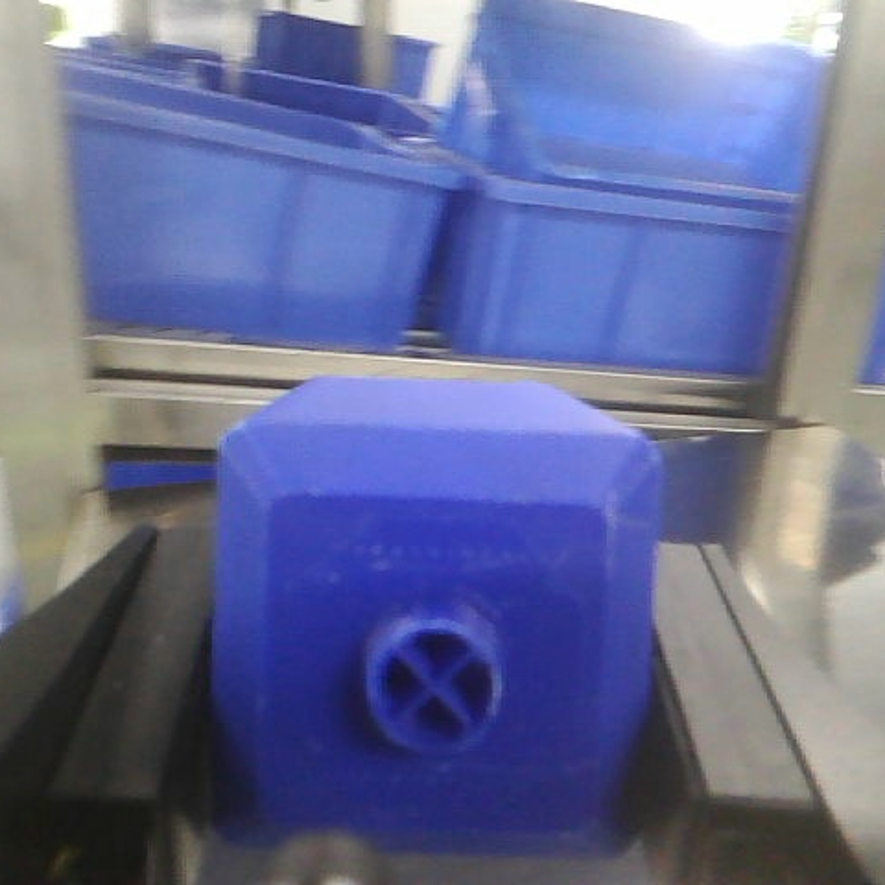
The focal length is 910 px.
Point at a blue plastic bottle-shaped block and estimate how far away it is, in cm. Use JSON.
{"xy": [436, 554], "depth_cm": 8.5}
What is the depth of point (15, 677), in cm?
7.9
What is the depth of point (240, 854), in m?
0.105
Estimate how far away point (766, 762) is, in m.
0.078
